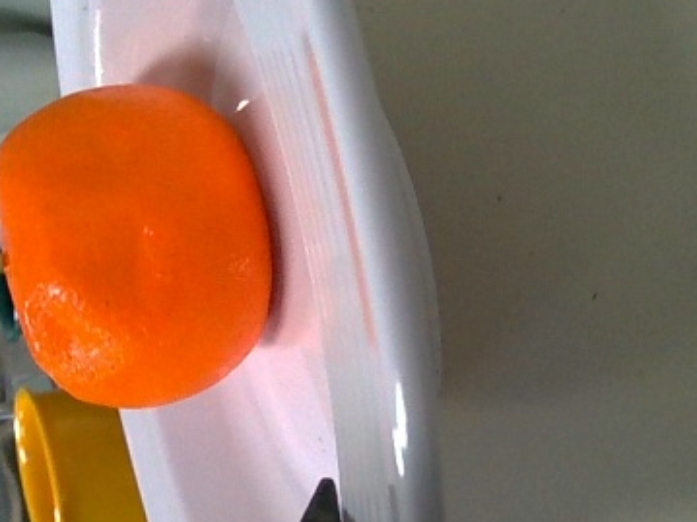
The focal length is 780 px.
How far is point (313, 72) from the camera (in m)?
0.064
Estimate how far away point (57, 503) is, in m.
0.296
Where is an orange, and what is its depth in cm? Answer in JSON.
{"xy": [138, 243], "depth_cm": 14.1}
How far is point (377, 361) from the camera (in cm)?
6.3
